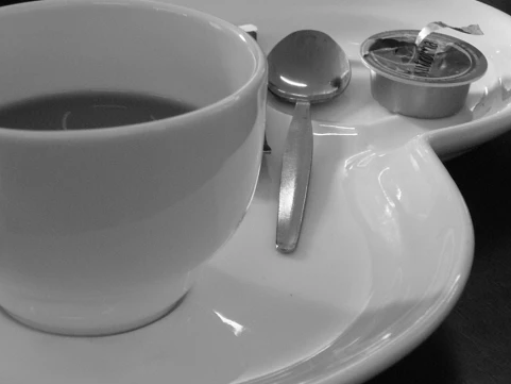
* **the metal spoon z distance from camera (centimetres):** 42.2
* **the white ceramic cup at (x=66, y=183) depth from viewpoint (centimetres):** 28.3
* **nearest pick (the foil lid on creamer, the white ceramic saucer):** white ceramic saucer
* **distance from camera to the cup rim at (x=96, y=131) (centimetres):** 27.9
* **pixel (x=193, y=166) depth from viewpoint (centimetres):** 29.1
